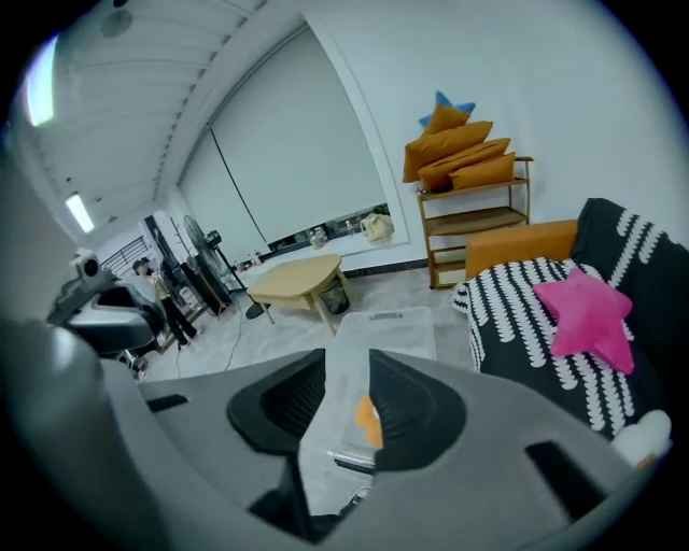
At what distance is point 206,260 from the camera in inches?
82.24

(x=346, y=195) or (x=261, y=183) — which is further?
(x=261, y=183)

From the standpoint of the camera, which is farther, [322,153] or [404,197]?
[322,153]

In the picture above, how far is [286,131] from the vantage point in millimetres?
1250

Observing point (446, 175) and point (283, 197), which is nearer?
point (446, 175)

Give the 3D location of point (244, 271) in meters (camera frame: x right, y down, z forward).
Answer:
(-1.604, 0.033, 2.315)

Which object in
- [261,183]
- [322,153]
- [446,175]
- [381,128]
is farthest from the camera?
[261,183]

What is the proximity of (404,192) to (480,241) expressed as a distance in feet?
2.463

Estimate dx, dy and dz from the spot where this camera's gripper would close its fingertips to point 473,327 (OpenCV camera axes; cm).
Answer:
(50.0, 17.4, 41.3)

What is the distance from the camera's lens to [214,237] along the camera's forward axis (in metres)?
1.422

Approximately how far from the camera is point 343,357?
71.7cm

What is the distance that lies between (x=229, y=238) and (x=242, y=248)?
303 millimetres

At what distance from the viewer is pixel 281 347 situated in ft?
3.969

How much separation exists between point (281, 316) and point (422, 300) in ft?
4.371

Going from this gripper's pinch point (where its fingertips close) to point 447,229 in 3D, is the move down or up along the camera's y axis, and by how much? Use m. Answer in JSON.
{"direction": "up", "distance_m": 0.301}

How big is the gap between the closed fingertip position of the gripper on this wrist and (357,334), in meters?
0.784

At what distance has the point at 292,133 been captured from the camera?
1253mm

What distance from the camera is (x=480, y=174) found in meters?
0.620

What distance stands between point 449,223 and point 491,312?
0.719 metres

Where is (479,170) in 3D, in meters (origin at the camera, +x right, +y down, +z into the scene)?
(0.679, -0.507, 0.612)

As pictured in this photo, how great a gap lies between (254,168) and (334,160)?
1.018 meters

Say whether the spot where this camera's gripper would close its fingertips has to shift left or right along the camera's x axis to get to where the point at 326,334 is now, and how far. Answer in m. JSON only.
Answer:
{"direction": "left", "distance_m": 0.145}

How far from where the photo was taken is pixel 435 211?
3.581ft

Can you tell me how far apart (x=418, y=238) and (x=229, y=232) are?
2.632m

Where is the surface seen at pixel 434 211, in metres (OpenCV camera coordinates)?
(0.660, -0.438, 1.097)

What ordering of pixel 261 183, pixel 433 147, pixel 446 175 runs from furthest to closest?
pixel 261 183 > pixel 446 175 > pixel 433 147

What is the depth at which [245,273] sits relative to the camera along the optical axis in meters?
2.242
